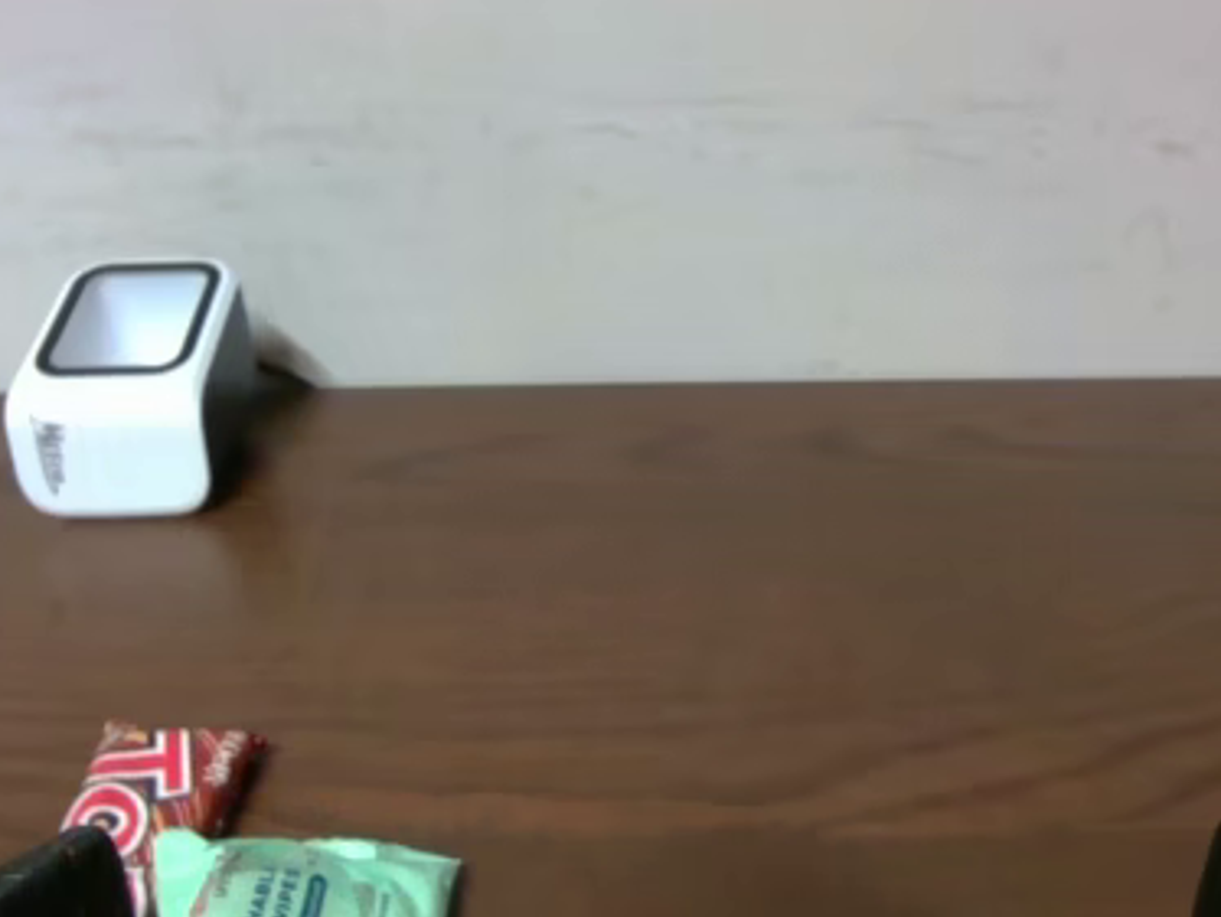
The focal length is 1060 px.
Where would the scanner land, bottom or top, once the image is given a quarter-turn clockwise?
Top.
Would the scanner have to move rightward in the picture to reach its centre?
Yes.
